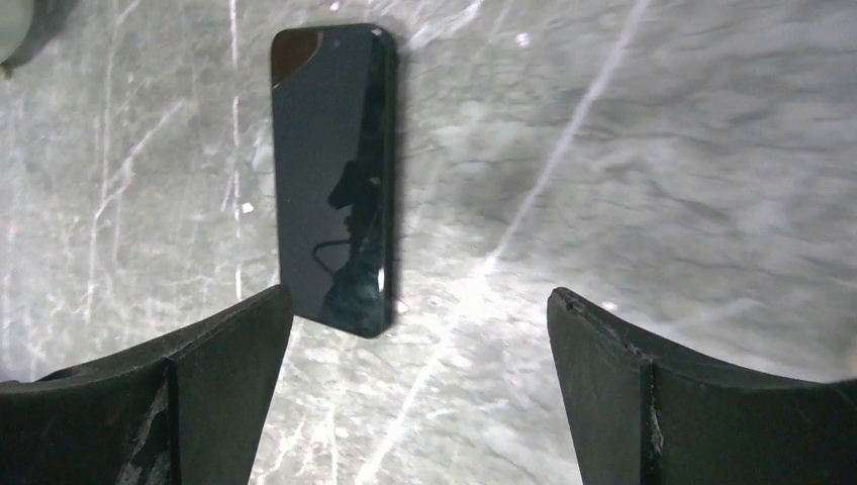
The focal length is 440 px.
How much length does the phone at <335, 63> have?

Probably 5.8 inches.

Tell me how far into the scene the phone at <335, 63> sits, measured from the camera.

About 7.9 inches from the camera.

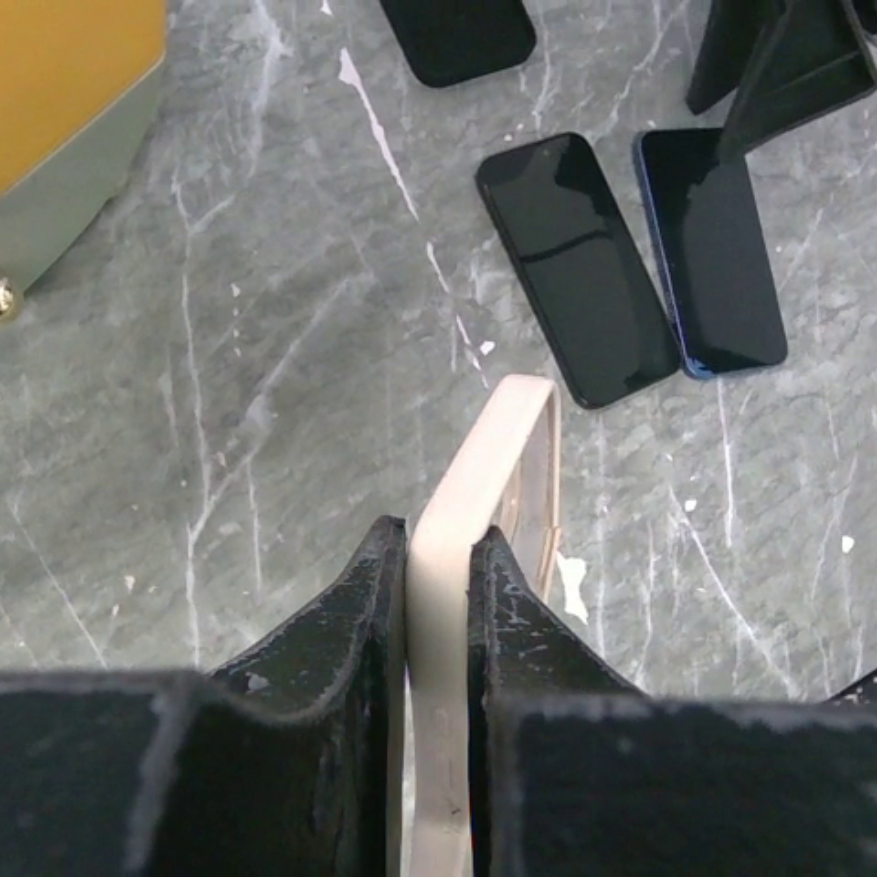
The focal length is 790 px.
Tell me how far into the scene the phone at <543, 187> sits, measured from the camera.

About 16.9 inches from the camera.

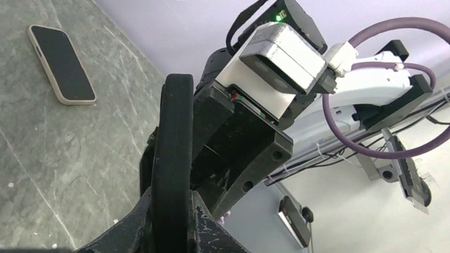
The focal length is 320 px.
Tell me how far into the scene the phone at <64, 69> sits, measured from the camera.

About 21.0 inches from the camera.

